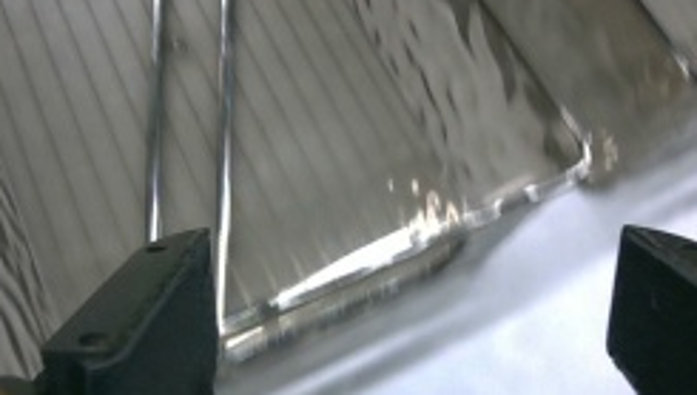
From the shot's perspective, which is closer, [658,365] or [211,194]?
[658,365]

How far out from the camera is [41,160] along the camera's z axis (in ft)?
0.742

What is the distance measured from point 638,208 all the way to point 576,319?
5.7 centimetres

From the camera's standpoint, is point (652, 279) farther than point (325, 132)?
No

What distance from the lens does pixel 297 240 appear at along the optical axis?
0.223 m

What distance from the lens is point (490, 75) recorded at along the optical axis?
0.624 feet

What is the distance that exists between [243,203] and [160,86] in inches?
2.32

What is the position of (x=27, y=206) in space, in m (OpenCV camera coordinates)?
(-0.112, 0.003, 0.218)

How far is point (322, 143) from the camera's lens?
0.241 metres

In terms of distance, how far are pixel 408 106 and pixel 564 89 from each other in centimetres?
6.1

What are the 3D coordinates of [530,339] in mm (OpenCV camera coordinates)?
(66, 51, 218)

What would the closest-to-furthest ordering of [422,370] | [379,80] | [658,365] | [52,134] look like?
[658,365] < [422,370] < [52,134] < [379,80]

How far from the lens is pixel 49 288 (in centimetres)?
20.8

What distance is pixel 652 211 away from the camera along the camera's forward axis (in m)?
0.246

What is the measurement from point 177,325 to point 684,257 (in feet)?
0.237

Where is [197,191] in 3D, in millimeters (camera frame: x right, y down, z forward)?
(-55, -2, 227)

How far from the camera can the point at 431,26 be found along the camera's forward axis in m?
0.214

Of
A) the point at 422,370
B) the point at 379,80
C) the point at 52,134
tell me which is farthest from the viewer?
the point at 379,80

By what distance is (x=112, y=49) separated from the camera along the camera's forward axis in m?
0.248

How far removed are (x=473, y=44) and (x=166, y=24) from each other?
0.131m

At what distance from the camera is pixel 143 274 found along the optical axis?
0.085 meters

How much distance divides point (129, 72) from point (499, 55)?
0.144 metres

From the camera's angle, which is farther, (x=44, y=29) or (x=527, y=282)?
(x=44, y=29)
